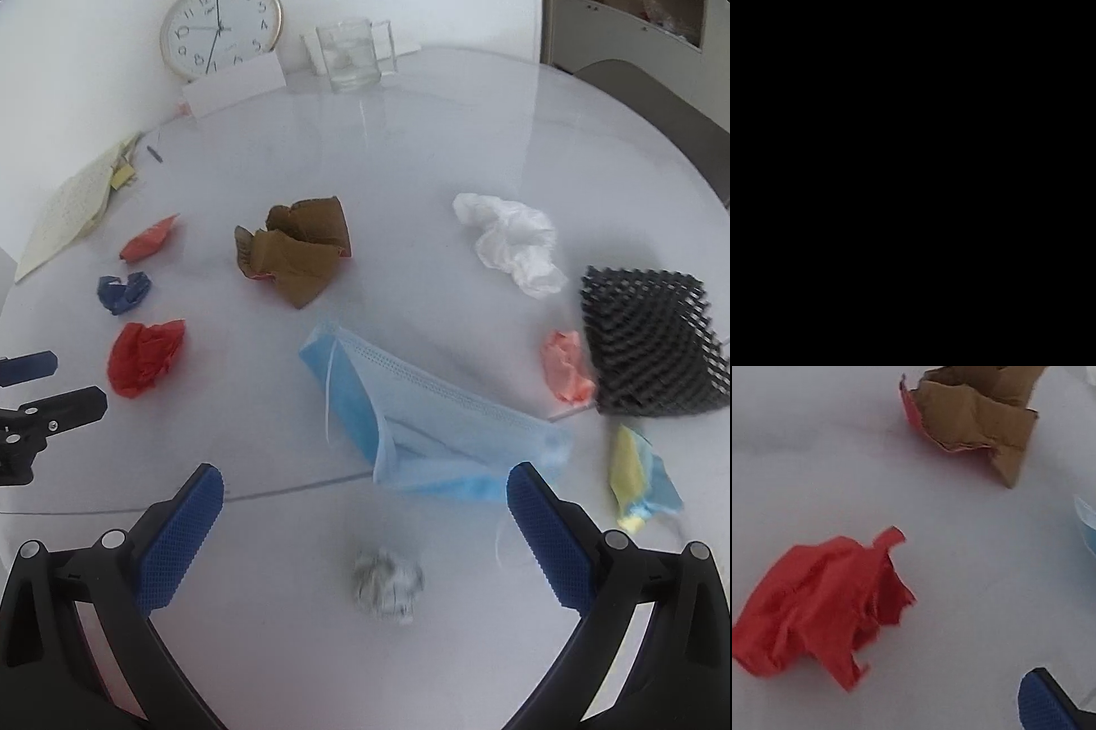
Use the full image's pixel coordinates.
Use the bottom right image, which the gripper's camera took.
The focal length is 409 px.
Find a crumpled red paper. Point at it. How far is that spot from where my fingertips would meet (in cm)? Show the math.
Where the fingertips would meet: pixel (853, 672), depth ≈ 13.1 cm
Crumpled red paper: pixel (817, 606), depth ≈ 14.3 cm
Forward = object depth − fingertip depth = 14.3 − 13.1 = 1.2 cm
Right of the fingertips ≈ -1.3 cm
Down from the fingertips ≈ -2.1 cm
Straight-line distance = √(forward² + right² + down²) = √(1.2² + (-1.3)² + (-2.1)²) = 2.7 cm
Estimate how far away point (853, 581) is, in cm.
14.4
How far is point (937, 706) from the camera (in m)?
0.18
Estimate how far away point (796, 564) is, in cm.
17.8
